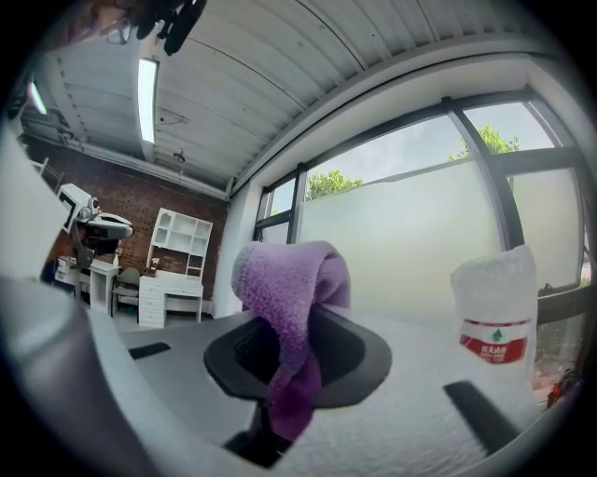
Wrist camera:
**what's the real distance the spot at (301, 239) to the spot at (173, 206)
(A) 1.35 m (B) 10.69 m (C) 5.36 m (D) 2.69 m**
(D)

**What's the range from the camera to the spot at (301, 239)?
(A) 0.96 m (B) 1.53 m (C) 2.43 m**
(B)

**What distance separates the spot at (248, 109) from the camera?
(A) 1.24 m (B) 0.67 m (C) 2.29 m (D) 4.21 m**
(A)

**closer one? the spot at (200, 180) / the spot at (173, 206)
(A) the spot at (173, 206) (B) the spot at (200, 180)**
(A)

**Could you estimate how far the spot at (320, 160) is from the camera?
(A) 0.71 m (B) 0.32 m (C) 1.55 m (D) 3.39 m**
(C)

